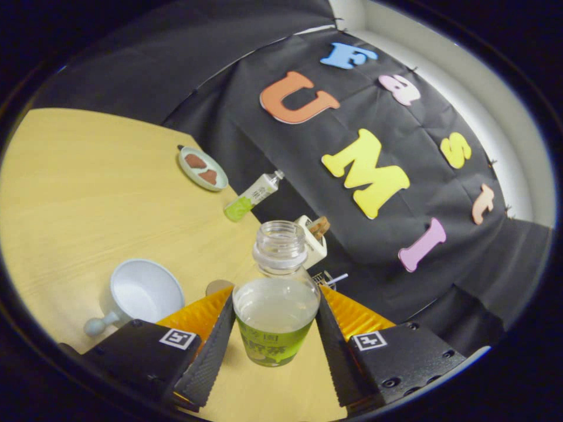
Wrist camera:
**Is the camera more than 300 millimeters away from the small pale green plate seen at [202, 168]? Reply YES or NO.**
YES

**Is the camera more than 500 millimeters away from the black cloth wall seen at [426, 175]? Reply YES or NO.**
YES

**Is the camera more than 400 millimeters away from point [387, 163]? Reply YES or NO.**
YES

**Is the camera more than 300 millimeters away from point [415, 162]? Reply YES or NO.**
YES

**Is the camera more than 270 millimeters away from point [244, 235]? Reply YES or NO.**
YES

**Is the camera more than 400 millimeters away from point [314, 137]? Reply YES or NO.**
YES

